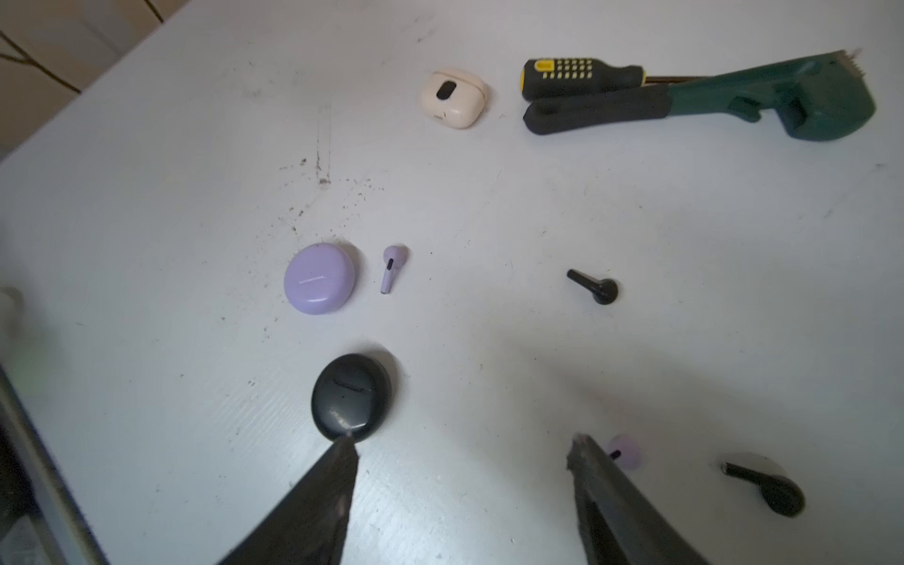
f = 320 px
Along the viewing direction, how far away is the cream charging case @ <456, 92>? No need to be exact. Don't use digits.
Twenty-five centimetres
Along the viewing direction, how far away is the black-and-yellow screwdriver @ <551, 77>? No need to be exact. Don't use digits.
Twenty-four centimetres
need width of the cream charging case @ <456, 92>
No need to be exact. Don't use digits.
Five centimetres
